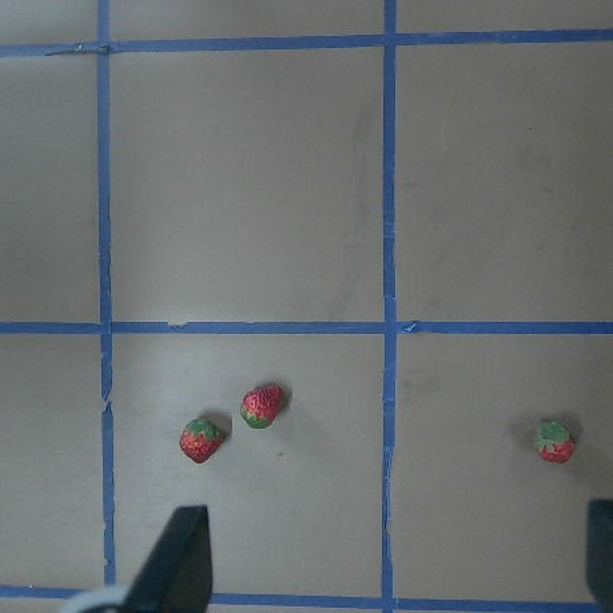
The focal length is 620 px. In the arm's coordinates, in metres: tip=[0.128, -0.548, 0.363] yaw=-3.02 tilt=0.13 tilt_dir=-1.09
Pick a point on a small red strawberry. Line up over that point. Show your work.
Small red strawberry: pixel (202, 438)
Where the gripper would land: (388, 370)
Gap right in the image: about -0.153 m
Gap up in the image: about -0.050 m
Image right, in the arm's axes = (cos(yaw), sin(yaw)) = (cos(-3.02), sin(-3.02)) = (-0.993, -0.121)
Image up, in the arm's axes = (-sin(yaw), cos(yaw)) = (0.121, -0.993)
Move = gap right * image right + gap up * image up = -0.153 * (-0.993, -0.121) + (-0.050) * (0.121, -0.993) = (0.146, 0.068) m
New position = tip + move = (0.128, -0.548) + (0.146, 0.068) = (0.274, -0.480) m
Length of the move = sqrt(0.146^2 + 0.068^2) = 0.161 m
Already lined up (within 0.02 m)? 0.161 >= 0.02, so no
